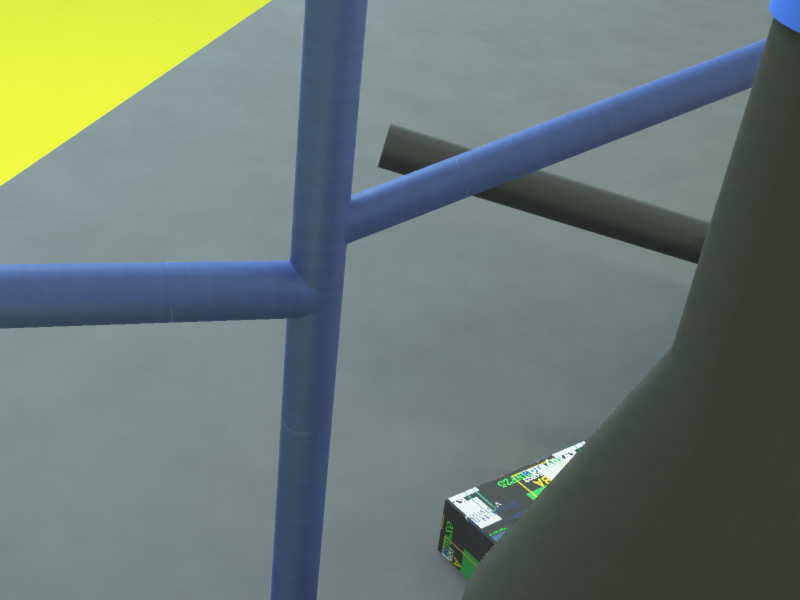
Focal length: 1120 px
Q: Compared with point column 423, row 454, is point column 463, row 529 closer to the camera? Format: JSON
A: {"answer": true}
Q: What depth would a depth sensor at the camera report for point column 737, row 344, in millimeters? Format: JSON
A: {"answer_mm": 133}
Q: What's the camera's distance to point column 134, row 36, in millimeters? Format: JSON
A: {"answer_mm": 3802}
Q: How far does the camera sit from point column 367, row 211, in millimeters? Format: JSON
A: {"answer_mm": 223}
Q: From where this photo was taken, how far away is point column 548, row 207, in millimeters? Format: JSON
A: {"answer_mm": 535}
